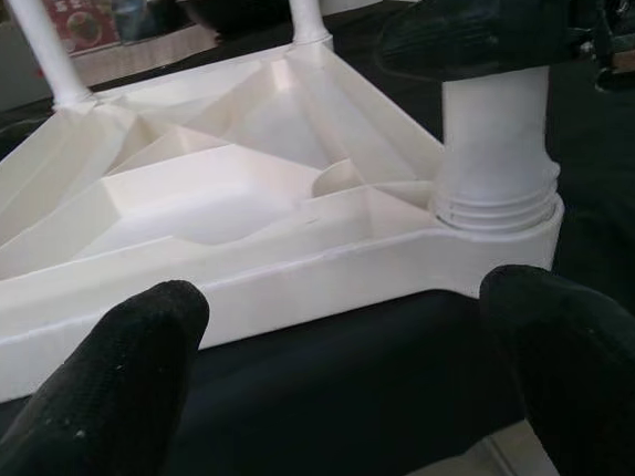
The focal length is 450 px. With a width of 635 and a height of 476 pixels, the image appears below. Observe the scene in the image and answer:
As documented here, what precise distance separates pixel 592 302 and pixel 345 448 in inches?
8.17

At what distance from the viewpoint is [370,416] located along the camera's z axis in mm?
243

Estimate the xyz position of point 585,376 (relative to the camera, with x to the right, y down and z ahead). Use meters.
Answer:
(0.041, 0.021, 0.069)

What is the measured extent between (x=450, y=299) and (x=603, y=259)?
0.089 m

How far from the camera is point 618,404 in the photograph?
6.3 centimetres

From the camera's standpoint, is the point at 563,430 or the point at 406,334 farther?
the point at 406,334

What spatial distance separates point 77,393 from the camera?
0.061m

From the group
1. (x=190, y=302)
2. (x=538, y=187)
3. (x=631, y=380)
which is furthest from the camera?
(x=538, y=187)

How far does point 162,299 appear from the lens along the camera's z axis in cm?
8.5

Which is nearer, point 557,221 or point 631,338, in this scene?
point 631,338

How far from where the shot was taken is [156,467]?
70mm

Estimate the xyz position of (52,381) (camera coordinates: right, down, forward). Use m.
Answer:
(-0.037, 0.020, 0.063)

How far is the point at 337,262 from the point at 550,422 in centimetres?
13.4

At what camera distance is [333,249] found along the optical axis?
0.206 meters

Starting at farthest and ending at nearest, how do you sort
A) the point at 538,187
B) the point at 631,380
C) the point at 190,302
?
the point at 538,187 → the point at 190,302 → the point at 631,380

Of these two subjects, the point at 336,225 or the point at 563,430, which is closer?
the point at 563,430

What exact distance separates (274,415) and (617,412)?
7.28 inches

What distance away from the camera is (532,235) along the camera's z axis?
0.634ft

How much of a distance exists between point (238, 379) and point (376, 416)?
8.3 centimetres

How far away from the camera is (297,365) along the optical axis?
0.214 m

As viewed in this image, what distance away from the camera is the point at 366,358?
223mm

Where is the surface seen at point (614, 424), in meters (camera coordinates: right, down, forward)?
(0.042, 0.026, 0.064)

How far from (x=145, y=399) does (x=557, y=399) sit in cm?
6.7
